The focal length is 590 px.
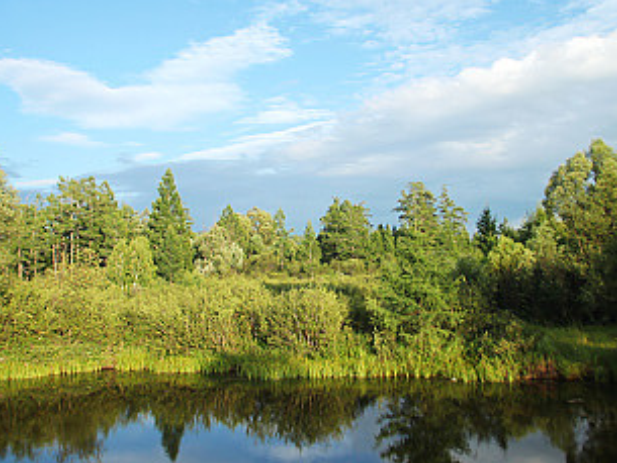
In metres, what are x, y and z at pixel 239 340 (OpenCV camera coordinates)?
(-2.90, 4.58, 25.84)

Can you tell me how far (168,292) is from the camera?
31292 millimetres

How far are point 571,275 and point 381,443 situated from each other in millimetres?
20640

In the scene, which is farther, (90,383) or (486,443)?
(90,383)

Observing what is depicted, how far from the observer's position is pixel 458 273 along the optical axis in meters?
24.5

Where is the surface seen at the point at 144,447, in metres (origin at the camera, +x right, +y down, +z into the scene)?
(-4.21, 5.53, 15.98)

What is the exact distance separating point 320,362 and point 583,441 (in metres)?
10.9

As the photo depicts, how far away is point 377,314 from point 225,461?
35.9 ft

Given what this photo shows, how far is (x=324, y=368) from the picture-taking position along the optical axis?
2358cm

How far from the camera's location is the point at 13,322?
25.8 metres

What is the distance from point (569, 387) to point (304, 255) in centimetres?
5438

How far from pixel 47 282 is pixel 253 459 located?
17.4 meters

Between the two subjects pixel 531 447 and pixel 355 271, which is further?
pixel 355 271

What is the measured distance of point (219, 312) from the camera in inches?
1044

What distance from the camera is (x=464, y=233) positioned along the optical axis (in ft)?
189

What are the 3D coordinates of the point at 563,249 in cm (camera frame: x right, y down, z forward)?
(1424, 94, 3260)

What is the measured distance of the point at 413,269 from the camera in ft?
76.7

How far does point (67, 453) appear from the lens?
50.6ft

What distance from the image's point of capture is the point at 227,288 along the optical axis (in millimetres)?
31863

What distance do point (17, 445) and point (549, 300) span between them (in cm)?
2608

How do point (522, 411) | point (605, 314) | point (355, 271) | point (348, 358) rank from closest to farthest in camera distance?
point (522, 411), point (348, 358), point (605, 314), point (355, 271)

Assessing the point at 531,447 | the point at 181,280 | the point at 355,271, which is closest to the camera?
the point at 531,447

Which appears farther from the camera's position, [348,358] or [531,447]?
[348,358]
